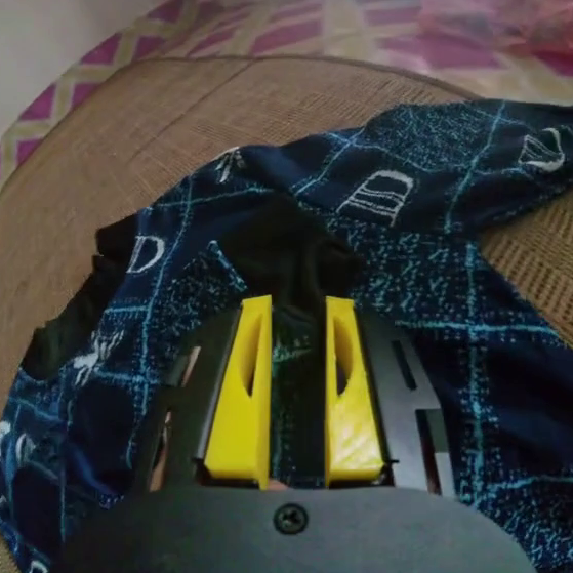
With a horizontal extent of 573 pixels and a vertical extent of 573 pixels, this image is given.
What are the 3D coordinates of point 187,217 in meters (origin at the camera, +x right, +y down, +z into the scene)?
(-0.106, -0.073, 0.294)

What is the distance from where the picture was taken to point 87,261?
39.6 centimetres

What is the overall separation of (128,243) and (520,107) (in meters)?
0.490

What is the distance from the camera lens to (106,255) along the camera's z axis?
1.028 feet

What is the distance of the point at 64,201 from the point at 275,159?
1.936 feet

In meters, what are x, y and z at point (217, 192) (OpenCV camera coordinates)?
(-0.072, -0.099, 0.292)

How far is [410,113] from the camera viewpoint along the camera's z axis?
0.270 m

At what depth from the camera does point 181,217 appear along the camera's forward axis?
29.7cm

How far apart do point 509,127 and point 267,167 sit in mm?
263

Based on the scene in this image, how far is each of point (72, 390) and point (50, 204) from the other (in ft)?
2.002

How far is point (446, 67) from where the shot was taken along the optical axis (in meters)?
0.349

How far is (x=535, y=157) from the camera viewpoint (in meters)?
0.191

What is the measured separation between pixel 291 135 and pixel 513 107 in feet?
0.912

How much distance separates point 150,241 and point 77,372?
0.161 metres

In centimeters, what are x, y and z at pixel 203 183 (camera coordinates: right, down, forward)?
(-9.2, -11.2, 30.2)

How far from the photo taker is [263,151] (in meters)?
0.290

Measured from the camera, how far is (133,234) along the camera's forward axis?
309mm

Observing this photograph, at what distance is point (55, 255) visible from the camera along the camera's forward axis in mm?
451
